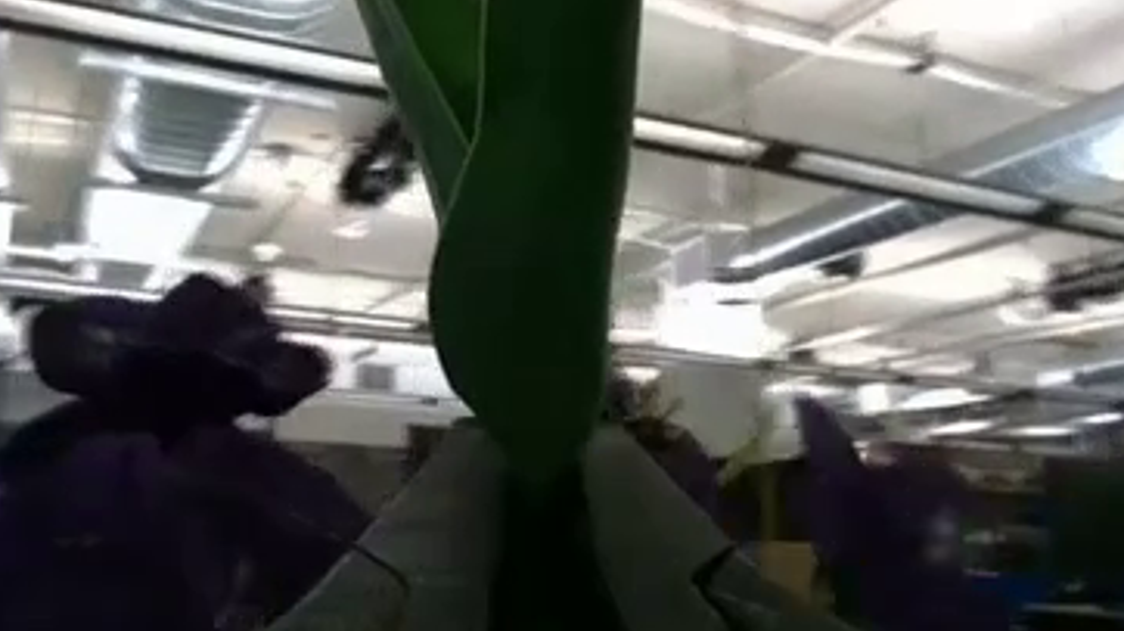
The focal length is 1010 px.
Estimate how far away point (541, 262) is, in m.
0.10
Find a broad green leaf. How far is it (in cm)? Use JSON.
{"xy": [520, 290], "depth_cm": 9.6}
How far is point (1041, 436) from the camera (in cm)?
492.8
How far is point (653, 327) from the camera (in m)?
5.22
